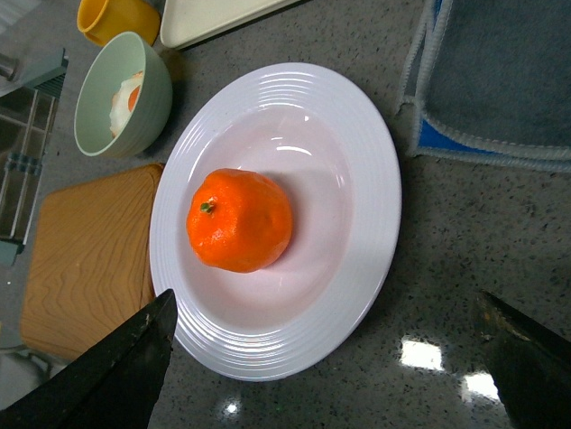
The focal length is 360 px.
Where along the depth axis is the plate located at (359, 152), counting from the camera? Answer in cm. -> 21.1 centimetres
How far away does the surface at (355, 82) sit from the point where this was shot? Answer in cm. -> 26.1 centimetres
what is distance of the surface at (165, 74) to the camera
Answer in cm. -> 36.4 centimetres
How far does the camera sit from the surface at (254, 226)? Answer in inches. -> 8.8 inches
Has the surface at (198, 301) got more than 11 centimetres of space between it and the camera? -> yes
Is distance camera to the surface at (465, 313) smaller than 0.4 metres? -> yes
